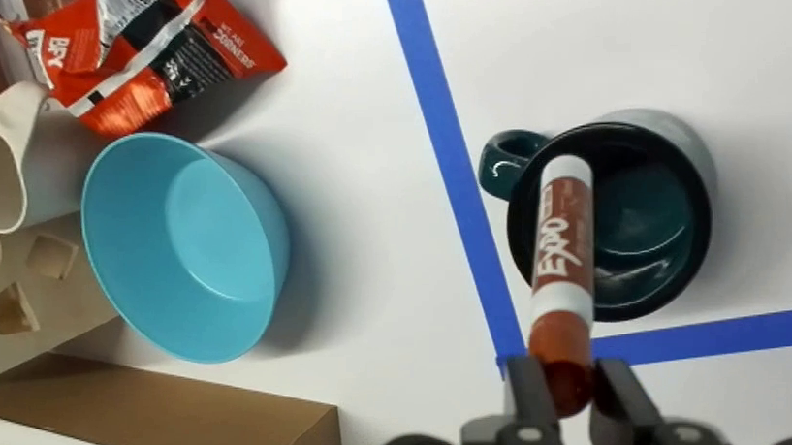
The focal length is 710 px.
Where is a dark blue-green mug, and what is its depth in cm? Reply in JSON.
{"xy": [664, 210], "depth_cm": 41.5}
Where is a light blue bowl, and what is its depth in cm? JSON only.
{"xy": [181, 215], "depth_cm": 58.6}
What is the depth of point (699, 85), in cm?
40.0
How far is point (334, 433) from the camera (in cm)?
61.2
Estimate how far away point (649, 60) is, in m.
0.405
